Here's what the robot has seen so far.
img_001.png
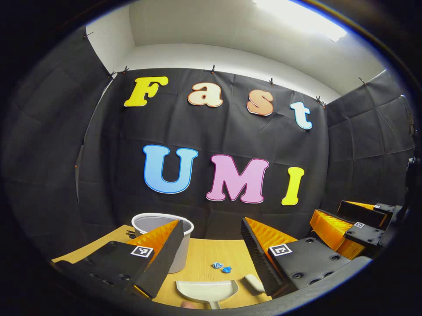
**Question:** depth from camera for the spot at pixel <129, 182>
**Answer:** 75.7 centimetres.

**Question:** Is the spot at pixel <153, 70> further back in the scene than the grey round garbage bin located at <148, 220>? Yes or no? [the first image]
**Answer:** Yes.

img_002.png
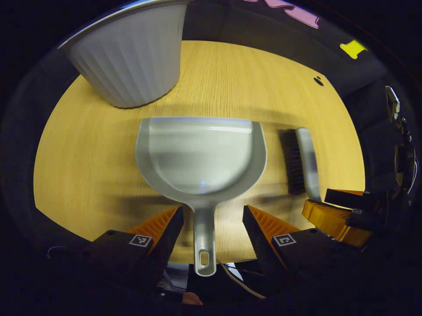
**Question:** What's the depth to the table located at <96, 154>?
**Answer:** 17.1 centimetres.

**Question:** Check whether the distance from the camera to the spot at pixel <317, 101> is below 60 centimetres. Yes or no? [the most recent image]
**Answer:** Yes.

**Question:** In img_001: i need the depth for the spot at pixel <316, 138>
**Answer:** 91.1 centimetres.

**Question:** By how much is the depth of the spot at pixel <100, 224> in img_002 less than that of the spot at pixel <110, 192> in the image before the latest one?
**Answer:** 60.1 centimetres.

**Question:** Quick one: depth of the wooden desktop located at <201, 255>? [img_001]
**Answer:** 54.0 centimetres.

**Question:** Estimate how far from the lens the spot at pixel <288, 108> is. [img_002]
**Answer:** 22.0 centimetres.

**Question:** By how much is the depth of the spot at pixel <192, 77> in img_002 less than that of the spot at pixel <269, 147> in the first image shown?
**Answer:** 63.5 centimetres.

